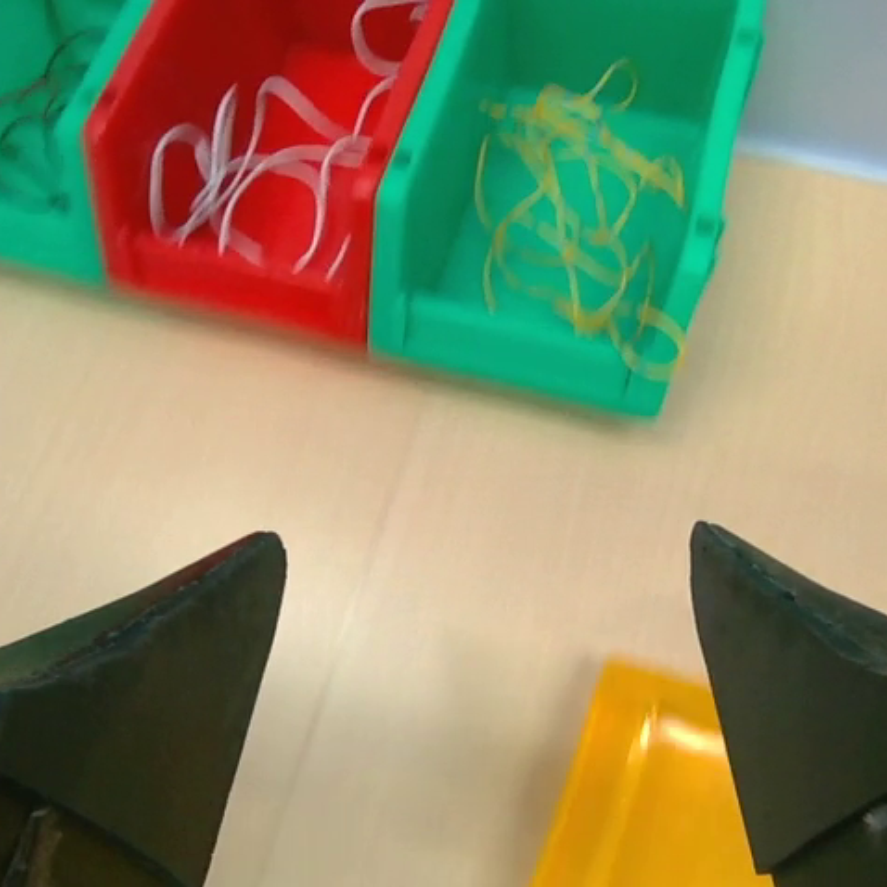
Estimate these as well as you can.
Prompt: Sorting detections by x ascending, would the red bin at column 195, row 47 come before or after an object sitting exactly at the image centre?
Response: before

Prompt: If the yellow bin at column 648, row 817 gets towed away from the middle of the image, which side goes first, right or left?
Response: right

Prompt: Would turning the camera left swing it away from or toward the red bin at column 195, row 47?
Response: toward

